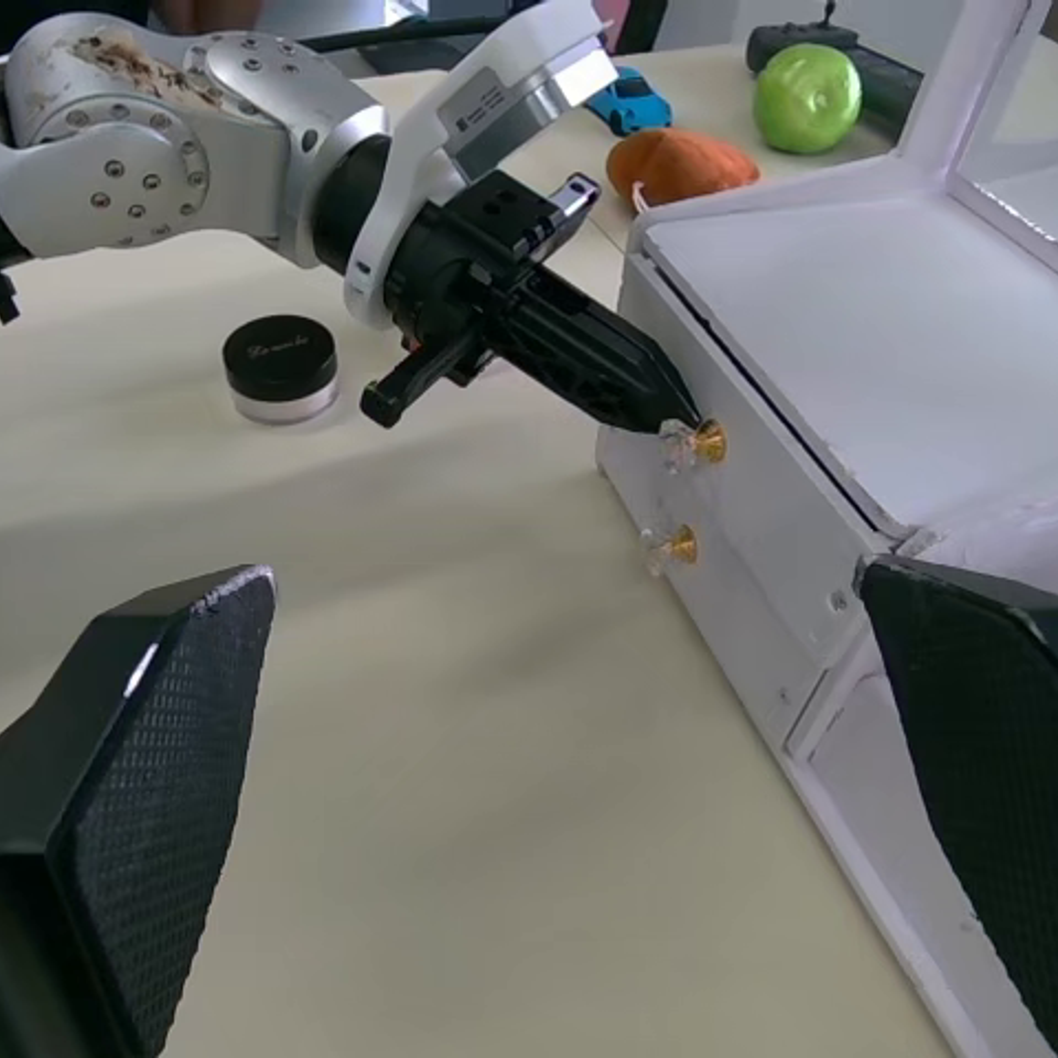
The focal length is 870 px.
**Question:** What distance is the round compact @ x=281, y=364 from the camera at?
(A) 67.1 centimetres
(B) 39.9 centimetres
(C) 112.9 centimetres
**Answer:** (B) 39.9 centimetres

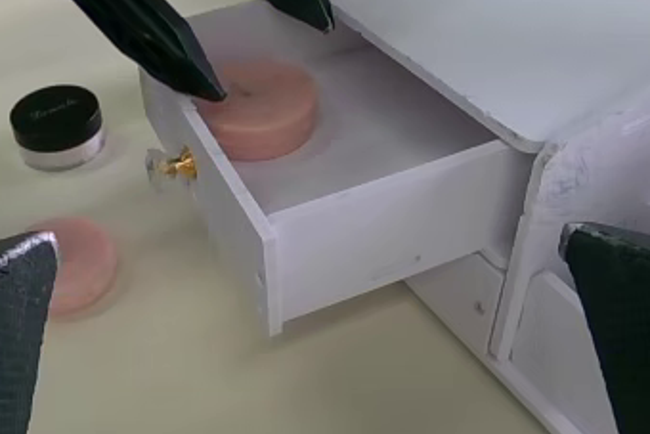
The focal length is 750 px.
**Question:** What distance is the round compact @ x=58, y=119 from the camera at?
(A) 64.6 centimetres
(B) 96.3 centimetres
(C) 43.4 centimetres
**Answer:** (C) 43.4 centimetres

